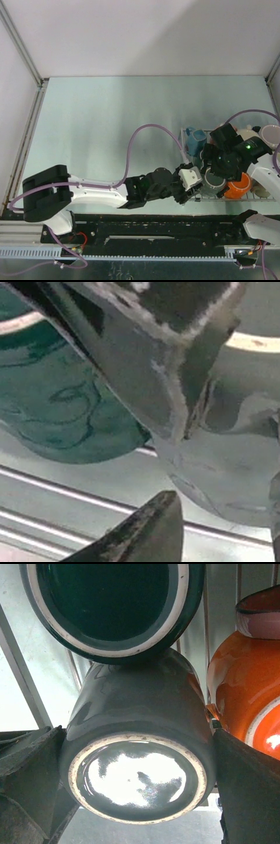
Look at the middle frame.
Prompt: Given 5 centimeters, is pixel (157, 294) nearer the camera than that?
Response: no

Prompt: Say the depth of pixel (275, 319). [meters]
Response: ~0.125 meters

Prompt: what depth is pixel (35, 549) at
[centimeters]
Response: ~29.0 centimeters

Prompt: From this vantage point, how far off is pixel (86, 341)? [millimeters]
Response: ~127 millimeters

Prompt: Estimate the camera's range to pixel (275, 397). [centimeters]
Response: ~12.5 centimeters

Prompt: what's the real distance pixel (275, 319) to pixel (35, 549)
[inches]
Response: ~7.9 inches

